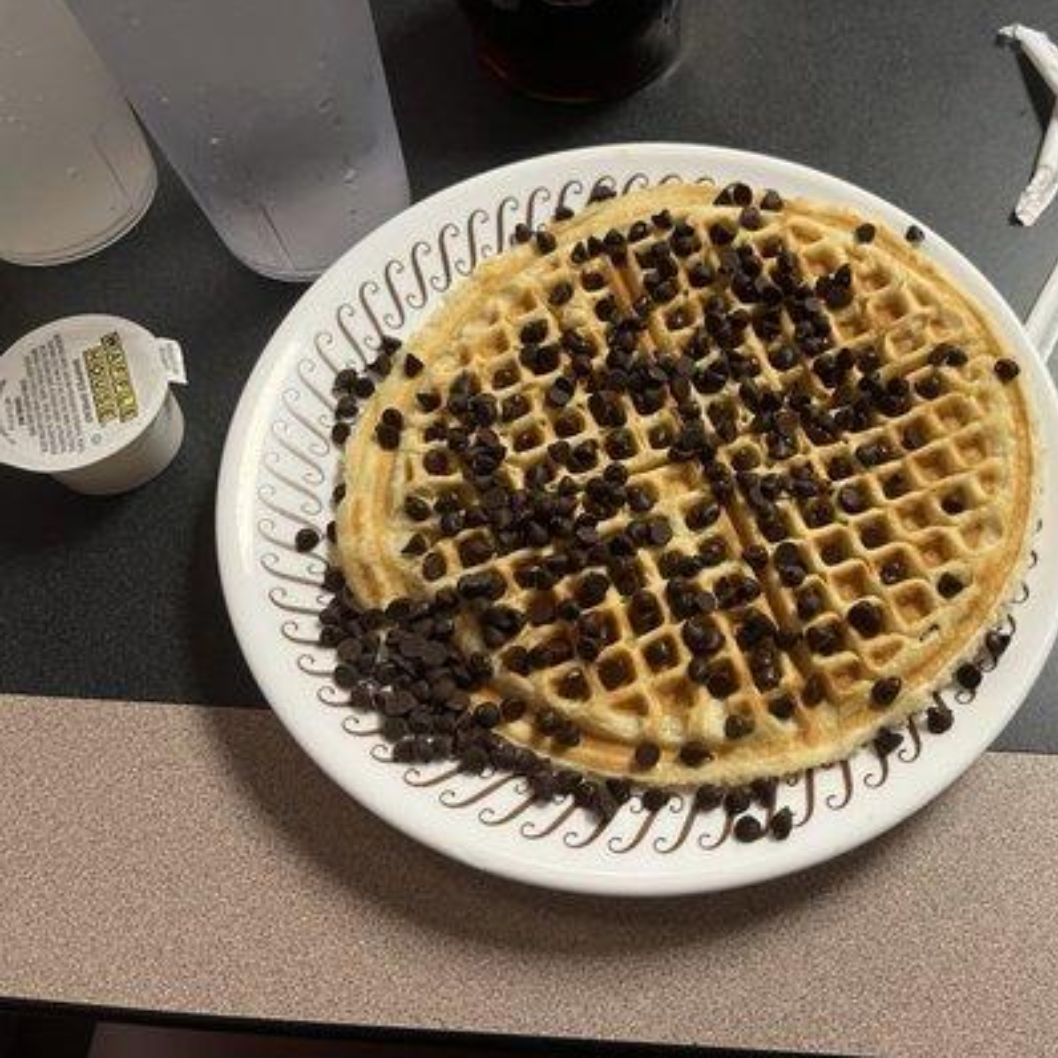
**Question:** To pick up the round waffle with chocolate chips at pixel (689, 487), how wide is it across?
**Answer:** 0.194 m

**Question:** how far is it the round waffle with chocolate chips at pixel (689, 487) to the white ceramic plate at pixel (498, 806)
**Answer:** 0.105 m

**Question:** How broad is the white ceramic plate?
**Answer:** 0.213 m

